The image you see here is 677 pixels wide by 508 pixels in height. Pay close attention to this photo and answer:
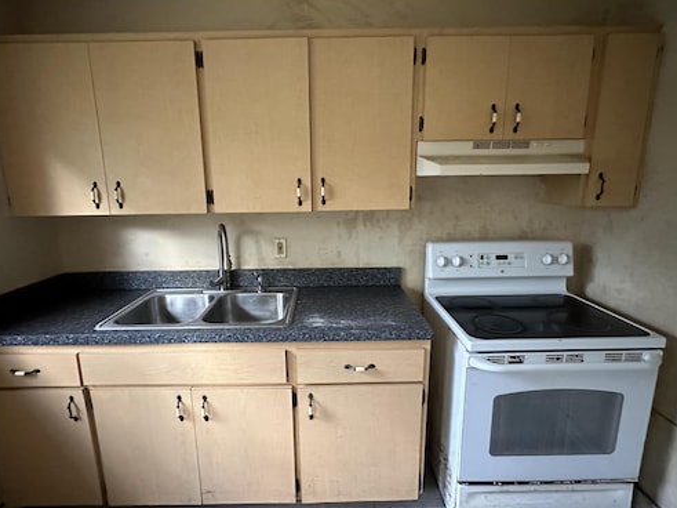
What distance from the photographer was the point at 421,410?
1.59m

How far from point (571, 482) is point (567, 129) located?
1.52 metres

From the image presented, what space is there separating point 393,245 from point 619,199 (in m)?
1.05

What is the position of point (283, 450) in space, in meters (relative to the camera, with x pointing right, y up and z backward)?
(-0.24, -0.85, -1.60)

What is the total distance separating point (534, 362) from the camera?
1.46 m

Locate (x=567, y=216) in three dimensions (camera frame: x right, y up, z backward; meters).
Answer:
(1.24, 0.21, -2.07)

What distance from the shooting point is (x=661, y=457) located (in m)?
1.64

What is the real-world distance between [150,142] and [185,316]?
0.91 meters

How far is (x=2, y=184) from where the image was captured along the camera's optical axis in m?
1.64

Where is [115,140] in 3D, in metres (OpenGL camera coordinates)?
(-1.00, 0.51, -1.62)

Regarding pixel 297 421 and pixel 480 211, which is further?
pixel 480 211

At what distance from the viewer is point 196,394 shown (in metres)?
1.53

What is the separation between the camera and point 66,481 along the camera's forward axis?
1.58 m

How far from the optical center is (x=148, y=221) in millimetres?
1989

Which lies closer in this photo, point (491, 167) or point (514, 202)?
point (491, 167)

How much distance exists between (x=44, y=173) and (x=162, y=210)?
548mm

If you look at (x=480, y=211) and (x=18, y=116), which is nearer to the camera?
(x=18, y=116)

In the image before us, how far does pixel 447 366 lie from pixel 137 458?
143 cm

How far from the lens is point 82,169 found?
1.64m

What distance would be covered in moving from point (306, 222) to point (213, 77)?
2.70ft

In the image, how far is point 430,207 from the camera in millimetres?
2036
